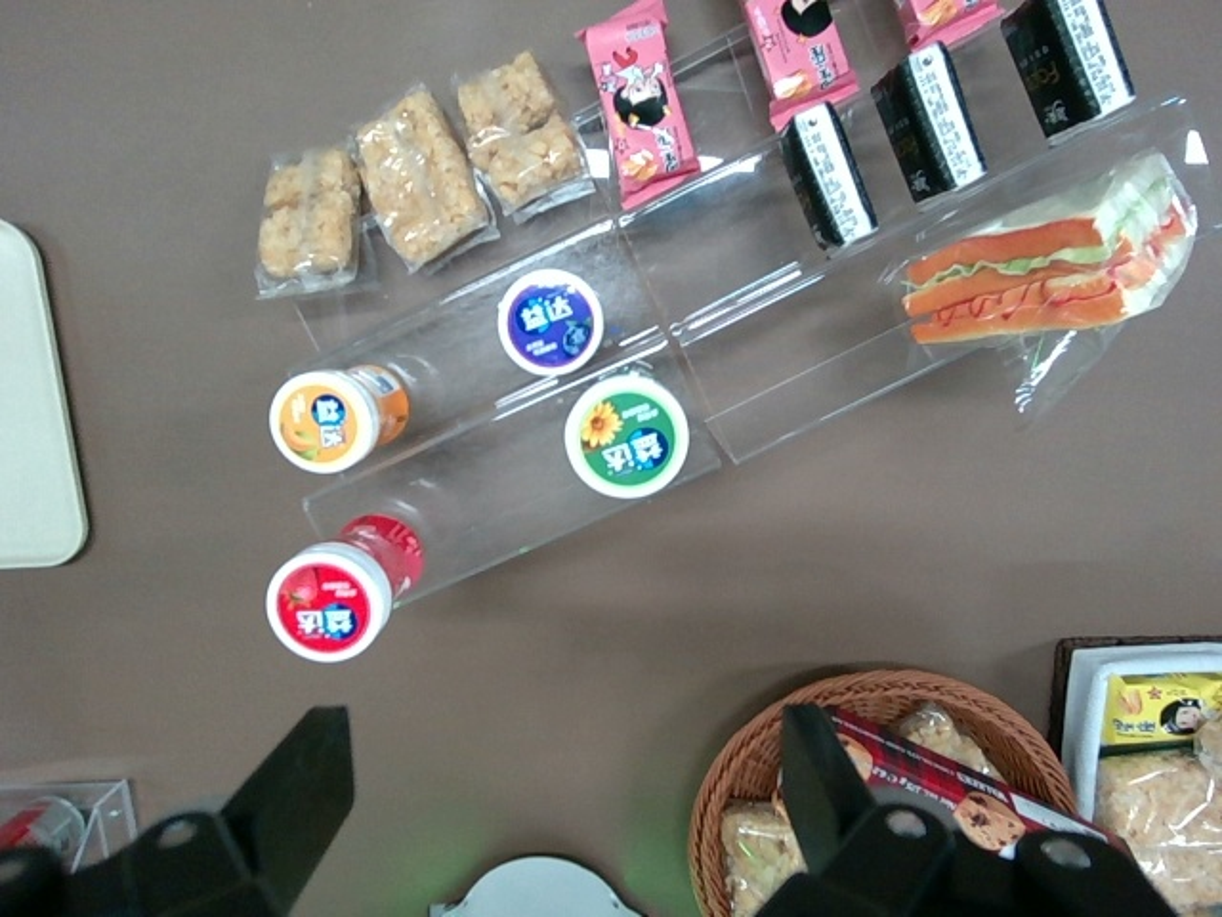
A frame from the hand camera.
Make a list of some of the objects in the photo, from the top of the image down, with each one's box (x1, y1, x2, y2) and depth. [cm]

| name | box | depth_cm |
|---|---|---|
| pink snack packet | [577, 0, 699, 208] | 46.2 |
| pink snack packet | [743, 0, 859, 132] | 45.1 |
| black snack packet | [1002, 0, 1134, 138] | 38.1 |
| clear plastic tray | [298, 27, 771, 352] | 51.6 |
| black snack packet | [871, 42, 987, 203] | 38.3 |
| clear plastic tray | [624, 99, 1220, 462] | 54.6 |
| black snack packet | [781, 103, 878, 248] | 39.1 |
| wrapped sandwich | [903, 153, 1197, 344] | 28.6 |
| clear plastic tray | [296, 220, 657, 462] | 55.2 |
| small white round container | [498, 269, 605, 376] | 38.2 |
| clear plastic tray | [304, 331, 722, 604] | 56.8 |
| small white round container | [269, 367, 409, 474] | 38.9 |
| small white round container | [563, 373, 689, 499] | 32.6 |
| small white round container | [265, 543, 393, 663] | 34.1 |
| brown wicker basket | [687, 671, 1075, 917] | 56.8 |
| yellow snack packet | [1100, 672, 1222, 749] | 54.3 |
| red cookie box | [827, 709, 1127, 858] | 50.1 |
| clear plastic box | [0, 779, 137, 871] | 60.6 |

